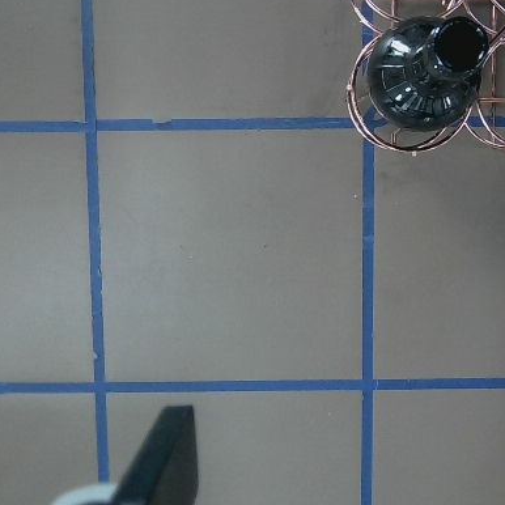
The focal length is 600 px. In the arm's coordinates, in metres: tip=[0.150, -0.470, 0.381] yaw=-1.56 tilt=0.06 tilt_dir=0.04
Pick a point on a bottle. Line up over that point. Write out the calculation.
Bottle: pixel (425, 60)
Spot straight below the gripper: (347, 239)
Gap right in the picture ≈ 0.036 m
Gap up in the picture ≈ 0.118 m
Picture right, in the arm's axes = (cos(yaw), sin(yaw)) = (cos(-1.56), sin(-1.56)) = (0.011, -1.000)
Picture up, in the arm's axes = (-sin(yaw), cos(yaw)) = (1.000, 0.011)
Move = gap right * picture right + gap up * picture up = 0.036 * (0.011, -1.000) + 0.118 * (1.000, 0.011) = (0.118, -0.035) m
Target = tip + move = (0.150, -0.470) + (0.118, -0.035) = (0.268, -0.505) m
Length of the move = sqrt(0.118^2 + (-0.035)^2) = 0.123 m
Lined up to begin with (within 0.02 m)? 0.123 >= 0.02, so no
